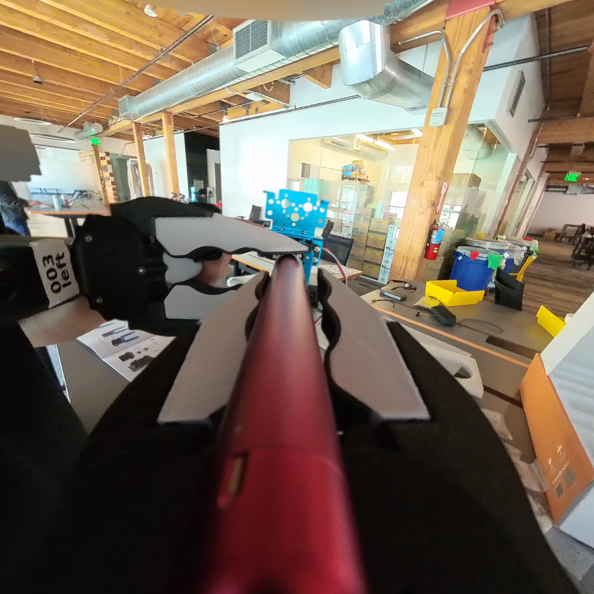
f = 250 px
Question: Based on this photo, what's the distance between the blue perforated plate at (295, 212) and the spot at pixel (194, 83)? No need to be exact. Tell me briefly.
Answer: Approximately 197 inches.

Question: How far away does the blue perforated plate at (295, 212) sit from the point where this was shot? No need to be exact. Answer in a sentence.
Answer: The blue perforated plate at (295, 212) sits about 9 inches away.

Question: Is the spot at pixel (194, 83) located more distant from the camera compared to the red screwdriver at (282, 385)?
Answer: yep

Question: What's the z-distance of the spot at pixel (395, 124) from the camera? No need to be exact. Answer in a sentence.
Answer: The camera is 148 inches from the spot at pixel (395, 124).

